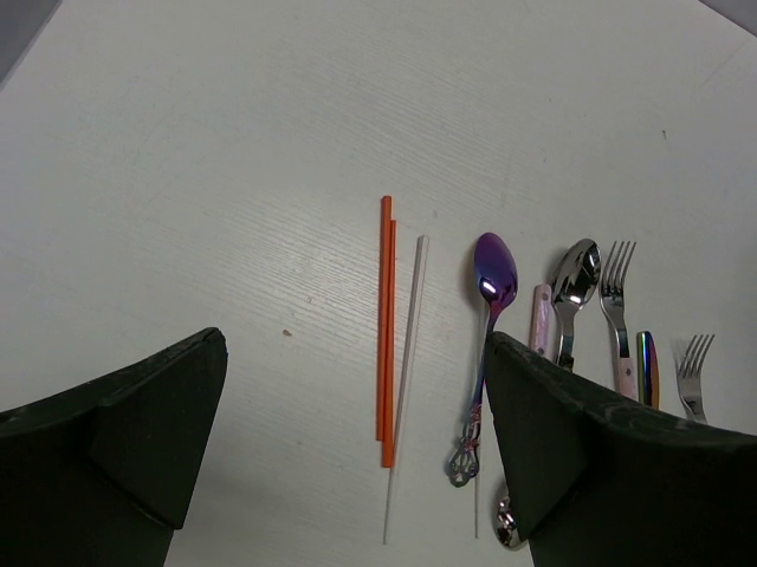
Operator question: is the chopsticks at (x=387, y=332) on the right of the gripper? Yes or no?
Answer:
Yes.
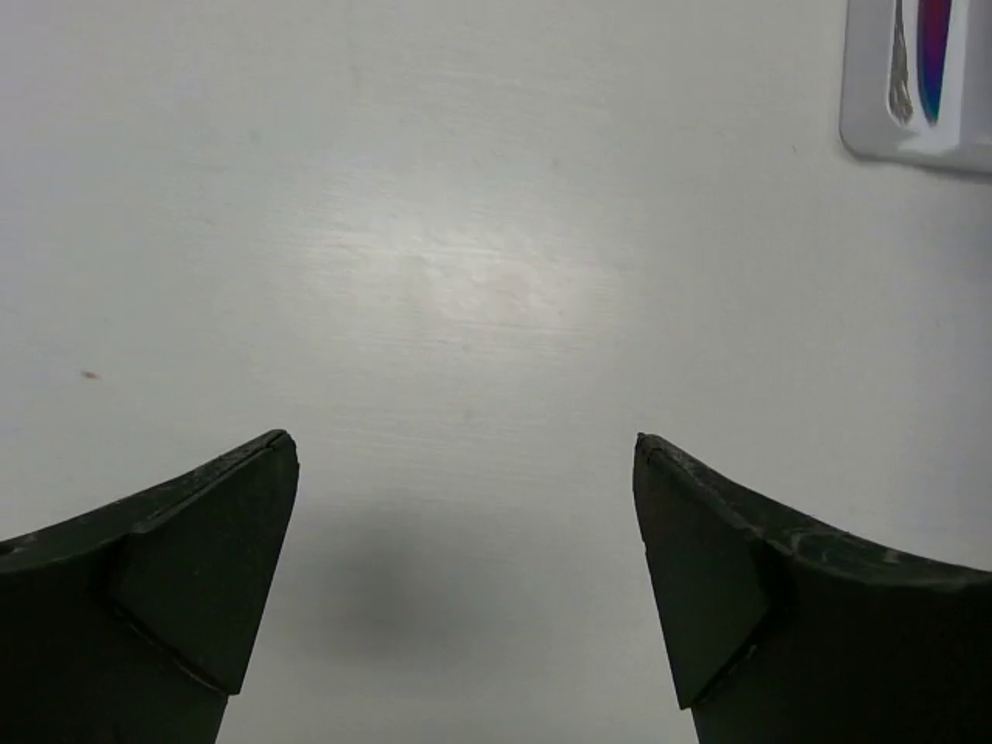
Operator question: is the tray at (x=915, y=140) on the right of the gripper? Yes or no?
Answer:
Yes.
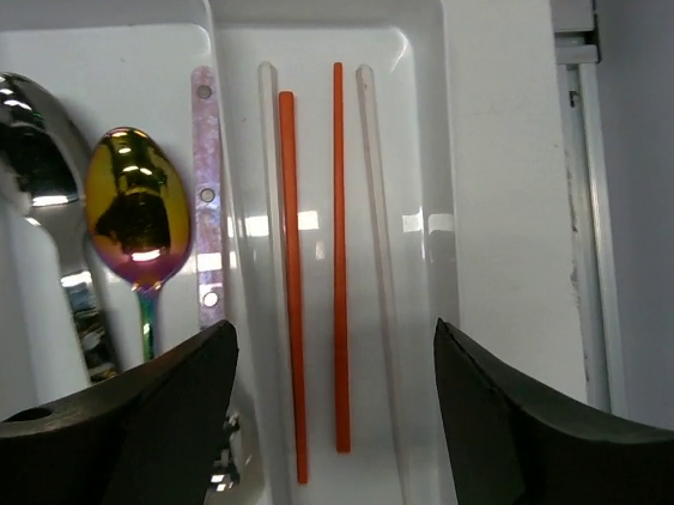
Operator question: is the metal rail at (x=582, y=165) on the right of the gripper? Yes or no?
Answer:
Yes.
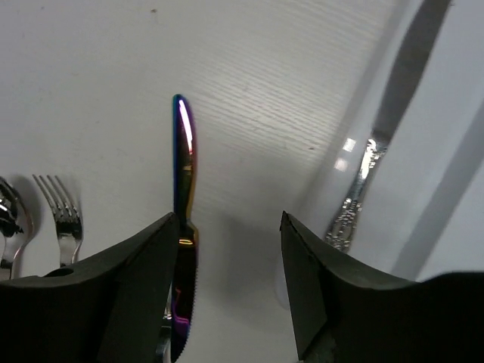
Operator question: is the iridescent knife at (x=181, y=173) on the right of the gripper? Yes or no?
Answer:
No.
